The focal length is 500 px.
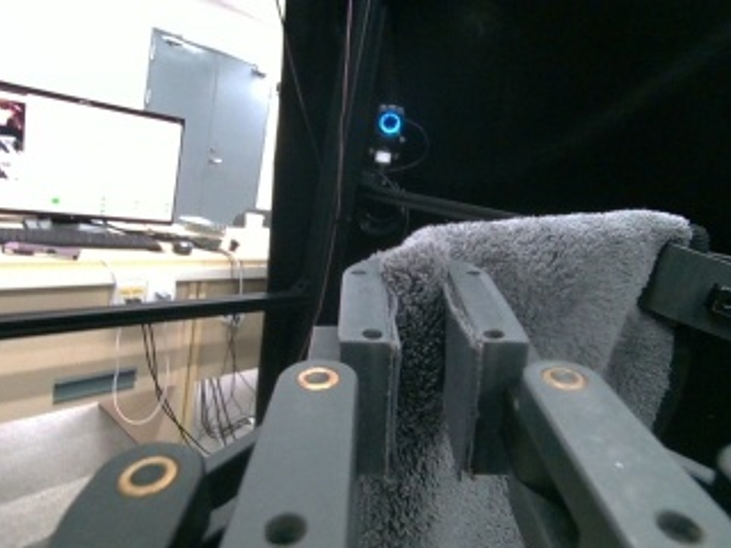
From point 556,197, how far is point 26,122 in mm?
1416

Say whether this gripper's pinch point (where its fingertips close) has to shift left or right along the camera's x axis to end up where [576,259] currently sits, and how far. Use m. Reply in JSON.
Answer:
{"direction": "right", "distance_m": 0.058}

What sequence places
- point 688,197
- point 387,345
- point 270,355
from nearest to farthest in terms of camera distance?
point 387,345 < point 688,197 < point 270,355

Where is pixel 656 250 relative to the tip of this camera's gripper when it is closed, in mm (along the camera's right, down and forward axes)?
(92, -16, 58)

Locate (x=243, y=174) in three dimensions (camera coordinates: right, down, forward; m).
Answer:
(-1.285, -1.042, 5.188)

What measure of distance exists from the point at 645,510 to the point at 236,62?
5379mm

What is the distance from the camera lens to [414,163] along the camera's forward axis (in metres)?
1.349

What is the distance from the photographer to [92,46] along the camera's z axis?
152.42 inches

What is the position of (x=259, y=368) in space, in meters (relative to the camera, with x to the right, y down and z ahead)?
(-0.312, 0.277, 1.448)

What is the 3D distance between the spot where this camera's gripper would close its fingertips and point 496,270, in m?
0.028

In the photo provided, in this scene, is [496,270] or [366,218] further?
[366,218]

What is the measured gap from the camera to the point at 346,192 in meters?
1.355

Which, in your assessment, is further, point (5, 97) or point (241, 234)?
point (241, 234)

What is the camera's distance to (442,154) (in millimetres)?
1294

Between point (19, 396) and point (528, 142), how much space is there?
54.53 inches

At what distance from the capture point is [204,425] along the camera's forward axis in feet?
5.715

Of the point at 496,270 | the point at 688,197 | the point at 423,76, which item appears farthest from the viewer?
the point at 423,76

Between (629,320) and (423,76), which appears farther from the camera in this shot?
(423,76)

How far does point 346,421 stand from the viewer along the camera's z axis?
6.3 cm

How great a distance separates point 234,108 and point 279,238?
13.386ft

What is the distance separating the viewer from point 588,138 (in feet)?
3.455

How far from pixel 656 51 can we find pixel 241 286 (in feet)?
4.092

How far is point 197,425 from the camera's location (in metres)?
1.671

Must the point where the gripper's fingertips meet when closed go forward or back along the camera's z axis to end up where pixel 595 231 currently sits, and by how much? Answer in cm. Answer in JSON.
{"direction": "forward", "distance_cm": 4.9}

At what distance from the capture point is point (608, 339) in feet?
0.543

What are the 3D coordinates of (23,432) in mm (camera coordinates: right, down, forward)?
(-1181, 549, 1689)

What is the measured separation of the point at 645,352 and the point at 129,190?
1.673 m
